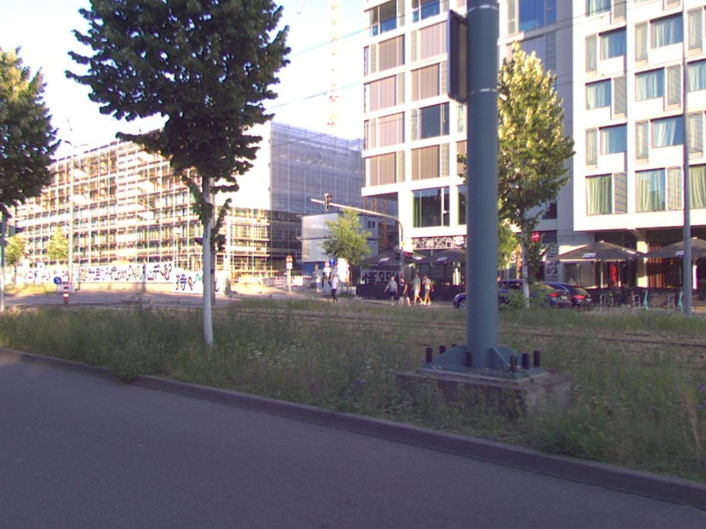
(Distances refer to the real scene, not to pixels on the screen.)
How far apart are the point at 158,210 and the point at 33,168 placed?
64.9m

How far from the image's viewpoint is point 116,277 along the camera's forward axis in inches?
2871

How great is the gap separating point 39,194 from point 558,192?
14771mm

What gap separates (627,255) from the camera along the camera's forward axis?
111 feet

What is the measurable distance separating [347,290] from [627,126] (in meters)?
23.2

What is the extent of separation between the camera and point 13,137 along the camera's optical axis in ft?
51.6

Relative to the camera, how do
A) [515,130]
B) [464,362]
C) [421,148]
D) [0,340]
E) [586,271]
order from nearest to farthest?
[464,362] → [0,340] → [515,130] → [586,271] → [421,148]

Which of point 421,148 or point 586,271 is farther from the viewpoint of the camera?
point 421,148

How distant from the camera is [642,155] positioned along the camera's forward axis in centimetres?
3544

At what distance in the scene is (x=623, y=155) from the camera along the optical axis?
36.0 m

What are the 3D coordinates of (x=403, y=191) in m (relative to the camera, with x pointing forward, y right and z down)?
(49.43, 4.06, -5.72)

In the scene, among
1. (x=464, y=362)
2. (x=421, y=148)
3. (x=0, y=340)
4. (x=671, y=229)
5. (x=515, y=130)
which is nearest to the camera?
(x=464, y=362)

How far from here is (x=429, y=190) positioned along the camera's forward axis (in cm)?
4816

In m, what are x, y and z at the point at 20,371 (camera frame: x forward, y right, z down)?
(9.63, -5.14, 1.62)

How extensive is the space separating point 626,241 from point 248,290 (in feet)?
117

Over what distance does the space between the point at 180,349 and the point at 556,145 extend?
1261 cm

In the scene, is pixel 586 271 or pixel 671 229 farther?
pixel 586 271

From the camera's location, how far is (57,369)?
9627mm

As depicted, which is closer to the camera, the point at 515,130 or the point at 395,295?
the point at 515,130

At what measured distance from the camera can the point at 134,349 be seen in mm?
9472

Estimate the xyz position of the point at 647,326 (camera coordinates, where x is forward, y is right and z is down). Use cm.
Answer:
(1436, 688, 142)

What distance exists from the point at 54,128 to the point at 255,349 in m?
11.2

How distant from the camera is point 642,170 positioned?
35519mm
